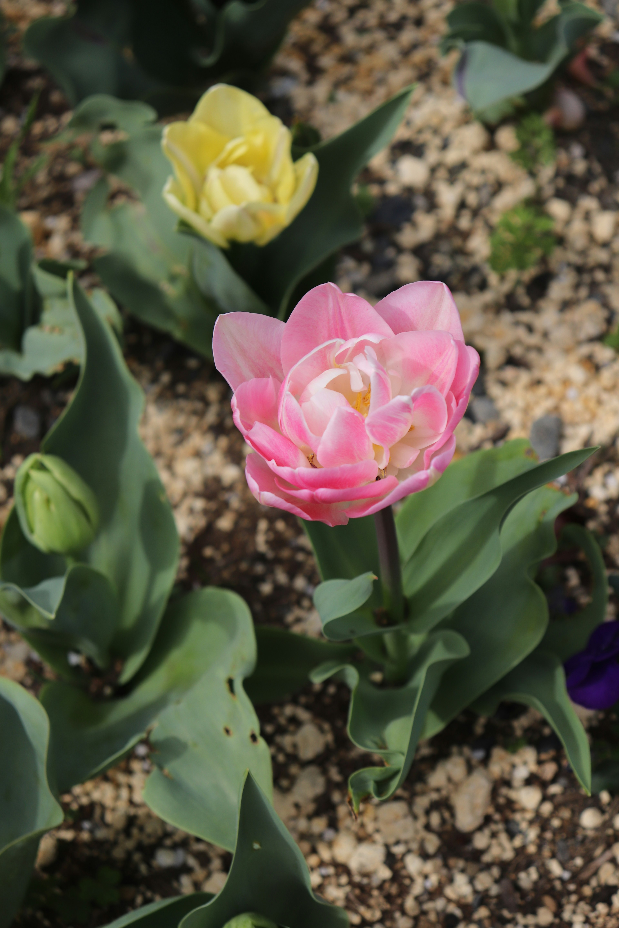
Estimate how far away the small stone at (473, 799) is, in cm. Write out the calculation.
Edge pixels: (482, 767), (459, 831)
True size: about 2.5 cm
Apparent size = sqrt((482 - 459)^2 + (831 - 767)^2) = 68 px
Focal length: about 2850 px
Depth = focal length * true size / apparent size = 2850 * 2.5 / 68 = 104.8 cm
